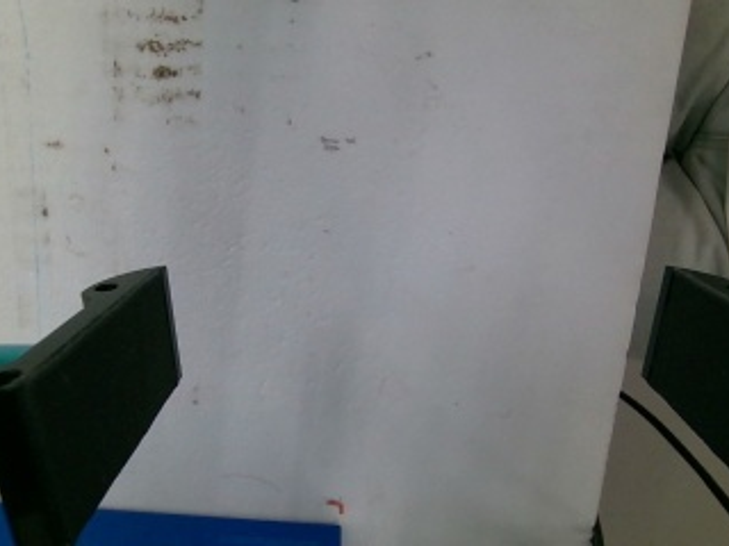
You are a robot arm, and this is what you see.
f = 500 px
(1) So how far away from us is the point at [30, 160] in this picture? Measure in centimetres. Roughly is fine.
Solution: The distance from the camera to the point at [30, 160] is 23 centimeters.
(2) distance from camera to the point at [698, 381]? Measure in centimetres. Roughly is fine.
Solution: The depth of the point at [698, 381] is 9 centimeters.
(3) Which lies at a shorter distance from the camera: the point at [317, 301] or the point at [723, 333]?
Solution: Looking at the point at [317, 301] and the point at [723, 333], the camera sits closer to the point at [723, 333].
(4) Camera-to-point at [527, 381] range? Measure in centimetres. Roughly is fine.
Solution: In camera coordinates, the point at [527, 381] has a depth of 26 centimeters.
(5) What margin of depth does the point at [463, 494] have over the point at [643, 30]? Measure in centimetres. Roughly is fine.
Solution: The point at [463, 494] is farther from the camera than the point at [643, 30] by 4 centimeters.
